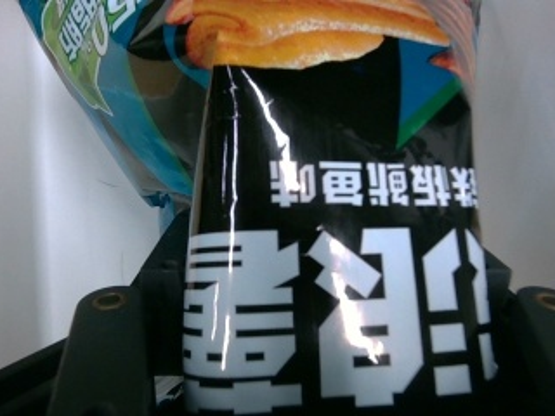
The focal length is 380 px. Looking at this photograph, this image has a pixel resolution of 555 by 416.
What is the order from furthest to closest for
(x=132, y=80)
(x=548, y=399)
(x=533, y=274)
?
(x=533, y=274) → (x=132, y=80) → (x=548, y=399)

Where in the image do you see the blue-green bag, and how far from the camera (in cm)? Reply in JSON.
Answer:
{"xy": [92, 78], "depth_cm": 8.2}

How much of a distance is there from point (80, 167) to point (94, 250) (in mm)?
35

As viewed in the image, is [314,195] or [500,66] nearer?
[314,195]

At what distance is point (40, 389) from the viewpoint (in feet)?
0.224

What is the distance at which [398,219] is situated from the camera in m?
0.063

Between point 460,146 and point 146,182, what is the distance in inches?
3.51

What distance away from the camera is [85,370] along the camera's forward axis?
0.055m

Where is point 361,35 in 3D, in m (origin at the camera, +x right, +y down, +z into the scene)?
(0.014, -0.029, 0.064)

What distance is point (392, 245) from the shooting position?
0.204ft

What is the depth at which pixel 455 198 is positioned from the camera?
2.55 inches

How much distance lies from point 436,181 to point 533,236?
104mm

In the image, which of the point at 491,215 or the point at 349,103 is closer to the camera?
the point at 349,103

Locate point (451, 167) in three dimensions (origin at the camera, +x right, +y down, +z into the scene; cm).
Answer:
(3.0, -0.7, 6.5)

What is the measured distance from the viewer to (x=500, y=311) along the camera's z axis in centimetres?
7.3

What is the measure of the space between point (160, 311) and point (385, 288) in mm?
45

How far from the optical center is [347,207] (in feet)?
0.202

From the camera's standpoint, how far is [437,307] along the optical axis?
62 mm
